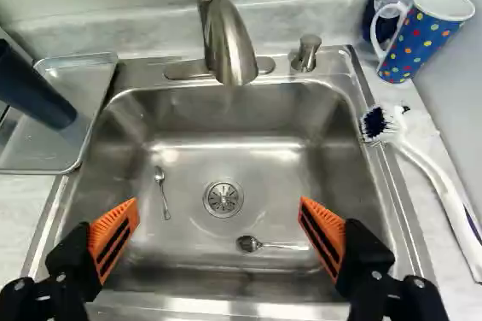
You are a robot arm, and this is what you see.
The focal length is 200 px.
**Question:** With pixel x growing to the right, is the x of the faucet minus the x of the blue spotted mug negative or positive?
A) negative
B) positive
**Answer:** A

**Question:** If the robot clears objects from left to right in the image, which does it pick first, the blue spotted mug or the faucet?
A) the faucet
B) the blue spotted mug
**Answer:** A

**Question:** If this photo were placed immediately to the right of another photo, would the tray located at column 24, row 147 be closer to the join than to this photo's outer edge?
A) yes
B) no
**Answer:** A

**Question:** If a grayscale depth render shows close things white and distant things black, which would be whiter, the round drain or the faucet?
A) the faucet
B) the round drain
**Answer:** A

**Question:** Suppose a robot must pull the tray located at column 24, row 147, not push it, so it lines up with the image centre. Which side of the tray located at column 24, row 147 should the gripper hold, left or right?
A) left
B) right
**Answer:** B

